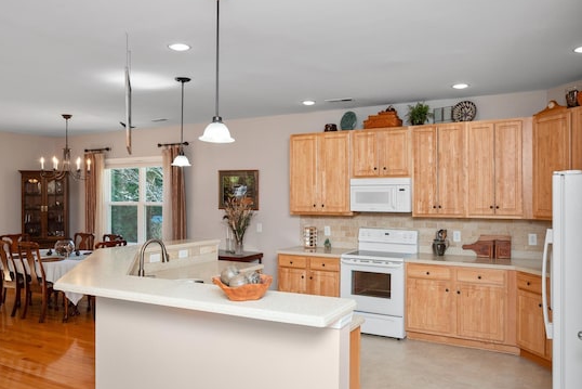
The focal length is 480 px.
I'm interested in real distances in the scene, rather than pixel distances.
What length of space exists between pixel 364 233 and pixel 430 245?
2.62 feet

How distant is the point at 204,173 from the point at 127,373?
468 cm

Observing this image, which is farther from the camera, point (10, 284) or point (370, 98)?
point (10, 284)

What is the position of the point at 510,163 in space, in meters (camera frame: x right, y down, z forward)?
(2.16, -0.31, 4.66)

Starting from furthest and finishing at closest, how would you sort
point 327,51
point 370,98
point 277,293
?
1. point 370,98
2. point 327,51
3. point 277,293

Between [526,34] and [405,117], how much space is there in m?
2.38

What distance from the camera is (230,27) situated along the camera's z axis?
124 inches

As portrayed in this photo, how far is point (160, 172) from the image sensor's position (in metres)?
7.79

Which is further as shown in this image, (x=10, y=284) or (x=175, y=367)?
(x=10, y=284)

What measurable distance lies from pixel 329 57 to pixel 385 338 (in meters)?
2.95

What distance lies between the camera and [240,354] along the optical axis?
233 centimetres

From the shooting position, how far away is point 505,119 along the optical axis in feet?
15.4

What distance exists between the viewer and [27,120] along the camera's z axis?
6942 millimetres

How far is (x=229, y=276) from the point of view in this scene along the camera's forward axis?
213cm

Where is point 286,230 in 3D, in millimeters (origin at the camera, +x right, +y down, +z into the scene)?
(-62, 477, 6404)

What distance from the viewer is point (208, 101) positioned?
5518mm

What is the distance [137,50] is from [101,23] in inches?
21.7

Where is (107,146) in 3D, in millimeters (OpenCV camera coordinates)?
(-3109, -807, 8275)

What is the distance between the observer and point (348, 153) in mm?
5528

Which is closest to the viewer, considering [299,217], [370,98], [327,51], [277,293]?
[277,293]

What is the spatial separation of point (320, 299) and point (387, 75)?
2.76 metres

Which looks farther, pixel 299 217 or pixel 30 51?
pixel 299 217

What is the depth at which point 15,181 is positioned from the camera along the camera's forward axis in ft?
27.4
